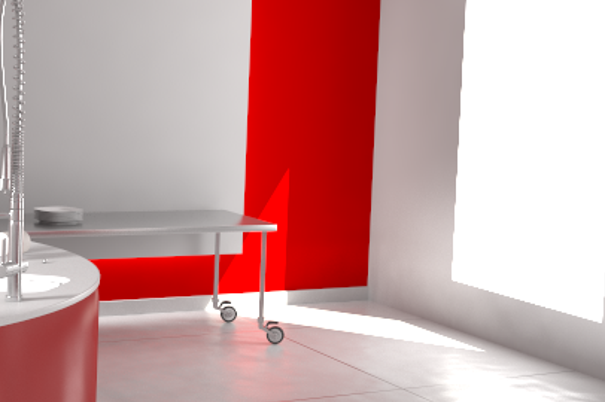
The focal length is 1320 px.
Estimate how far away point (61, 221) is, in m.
7.068
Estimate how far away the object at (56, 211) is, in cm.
707.4
